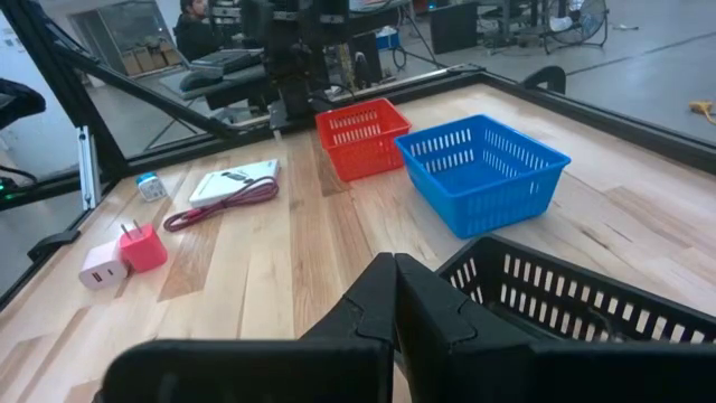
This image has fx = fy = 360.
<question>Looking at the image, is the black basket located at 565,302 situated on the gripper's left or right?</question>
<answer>My answer: right.</answer>
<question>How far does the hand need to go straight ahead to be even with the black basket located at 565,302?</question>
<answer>About 3.5 inches, forward only.</answer>
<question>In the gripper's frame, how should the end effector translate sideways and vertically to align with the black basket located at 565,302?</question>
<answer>You'd move 4.5 inches right and 3.0 inches down.</answer>
